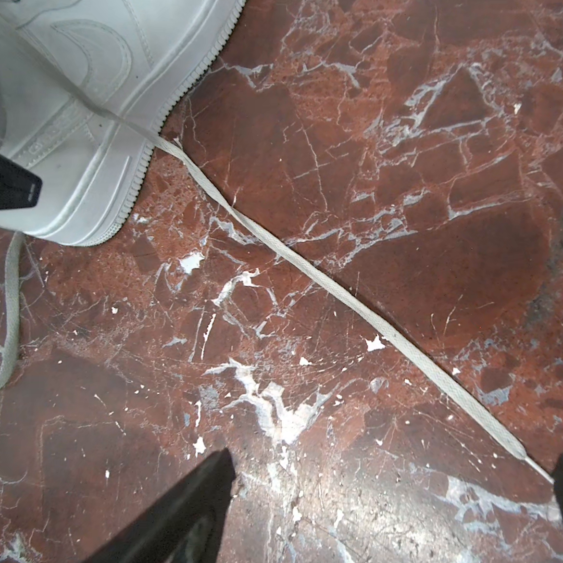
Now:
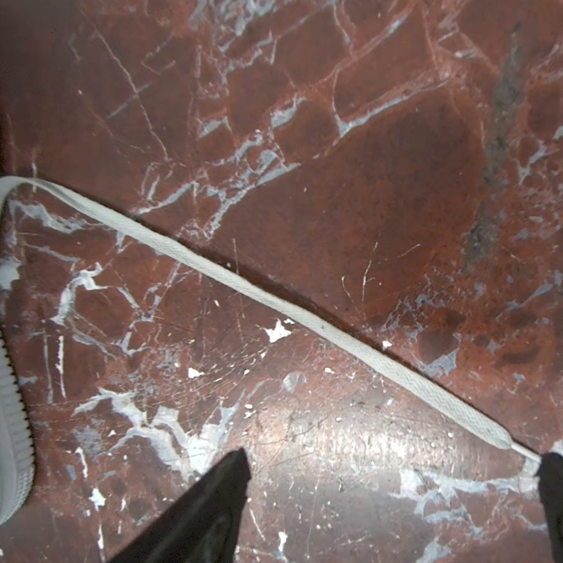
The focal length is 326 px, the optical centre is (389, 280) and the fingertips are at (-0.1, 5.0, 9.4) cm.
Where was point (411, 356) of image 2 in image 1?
[473, 384]
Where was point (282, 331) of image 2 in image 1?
[378, 344]
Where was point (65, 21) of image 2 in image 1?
[284, 118]
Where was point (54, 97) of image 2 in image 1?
[262, 159]
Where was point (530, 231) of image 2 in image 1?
out of view
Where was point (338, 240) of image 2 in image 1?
[433, 287]
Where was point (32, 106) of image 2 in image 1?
[247, 162]
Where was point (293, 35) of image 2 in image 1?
[430, 153]
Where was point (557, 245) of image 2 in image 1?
out of view
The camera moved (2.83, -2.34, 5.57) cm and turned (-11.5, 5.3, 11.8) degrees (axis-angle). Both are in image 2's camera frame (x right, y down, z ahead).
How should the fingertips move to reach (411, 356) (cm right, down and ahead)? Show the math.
Match in image 1: (473, 384)
Lens distortion: small
With the camera's turn undone = (473, 384) rotated by (11.5, -5.3, -11.8) degrees = (451, 299)
Parallax in y = 299 − 356 = -57 px
Pixels from centre = 299 − 280 = 19 px
Depth = (focal length × move down − pixels from centre × move ahead) / parallax = (326 × (-2.34) − 19 × 5.57) / (-57) = (-762.84 − 105.83) / (-57) = -868.67 / (-57) = 15.2 cm
Right of the camera ≈ 1.0 cm
Down from the camera ≈ 3.3 cm
Offset = (right, down, depth) − fingertips = (1.0, 3.3, 15.2) − (-0.1, 5.0, 9.4) = (1.1, -1.7, 5.8) cm
If I closed now, would that point be between the fingertips? no
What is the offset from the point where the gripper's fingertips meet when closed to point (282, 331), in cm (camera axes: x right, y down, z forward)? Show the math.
Match in image 1: (378, 344)
Lens distortion: small
With the camera's turn undone = (378, 344) rotated by (11.5, -5.3, -11.8) degrees = (355, 282)
Parallax in x = 355 − 282 = 73 px
Pixels from centre = 355 − 389 = -34 px
Depth = (focal length × move right − pixels from centre × move ahead) / parallax = (326 × 2.83 − (-34) × 5.57) / 73 = (922.58 − (-189.38)) / 73 = 1111.96 / 73 = 15.2 cm
Right of the camera ≈ -5.0 cm
Down from the camera ≈ 2.2 cm
Offset = (right, down, depth) − fingertips = (-5.0, 2.2, 15.2) − (-0.1, 5.0, 9.4) = (-4.9, -2.8, 5.8) cm
If I closed now, would that point be between the fingertips? no
